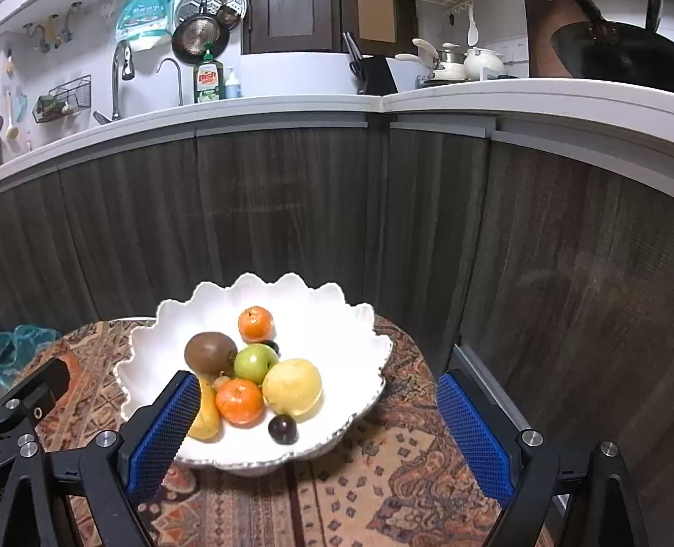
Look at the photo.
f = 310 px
Tell me how far into the scene the spot at column 365, row 134 sits, measured from the camera.
688 millimeters
Checking: how far is the spot at column 110, row 428 from my camera right now?
245 millimeters
Looking at this photo, what's the depth of the spot at column 459, row 506?
195 millimeters
Estimate how far from the lens the spot at column 407, row 70 is.
1048 millimeters
Taking depth into account, what's the distance between the spot at column 459, row 506 and the spot at column 340, row 68?
1334 millimeters
In terms of depth, which comes first from the camera: the spot at column 500, row 430 or the spot at column 229, row 413?
the spot at column 500, row 430
